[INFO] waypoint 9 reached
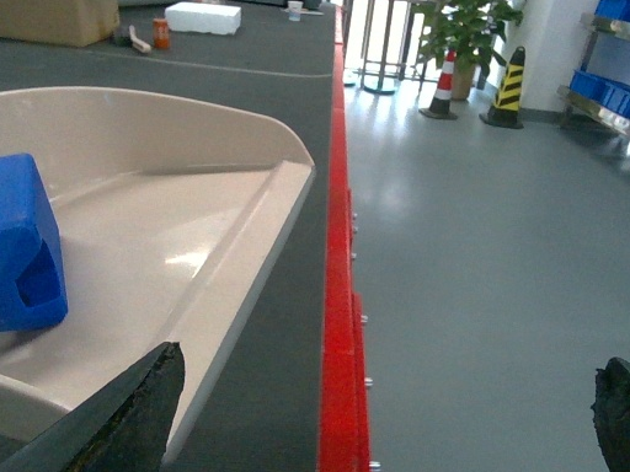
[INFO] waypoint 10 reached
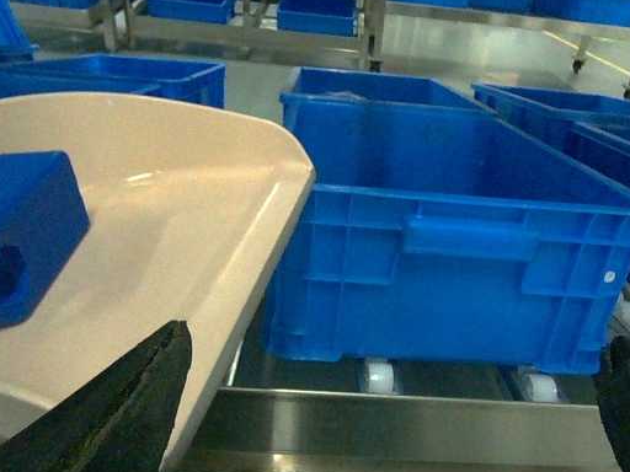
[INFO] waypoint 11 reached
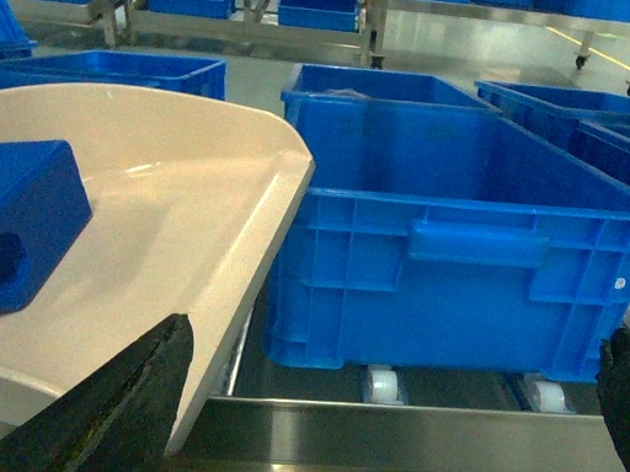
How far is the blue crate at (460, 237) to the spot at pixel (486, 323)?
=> 0.097 m
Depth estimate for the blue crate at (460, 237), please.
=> 0.360 m
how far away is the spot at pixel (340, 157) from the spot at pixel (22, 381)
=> 0.652 m
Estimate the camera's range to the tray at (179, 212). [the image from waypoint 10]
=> 0.302 m
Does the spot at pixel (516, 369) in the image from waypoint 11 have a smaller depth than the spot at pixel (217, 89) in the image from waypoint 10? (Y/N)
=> Y
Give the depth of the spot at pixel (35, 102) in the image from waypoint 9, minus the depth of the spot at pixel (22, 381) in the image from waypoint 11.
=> 0.147 m
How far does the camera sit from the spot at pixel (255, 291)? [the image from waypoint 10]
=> 0.241 m
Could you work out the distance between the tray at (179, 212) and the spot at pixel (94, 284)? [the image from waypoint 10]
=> 0.072 m
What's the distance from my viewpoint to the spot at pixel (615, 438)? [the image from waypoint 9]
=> 0.087 m
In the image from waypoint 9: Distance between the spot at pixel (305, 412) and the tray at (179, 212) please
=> 0.201 m
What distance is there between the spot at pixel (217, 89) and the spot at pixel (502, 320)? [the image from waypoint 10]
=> 0.827 m
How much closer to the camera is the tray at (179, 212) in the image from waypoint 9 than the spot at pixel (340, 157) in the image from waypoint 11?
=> 0.469 m
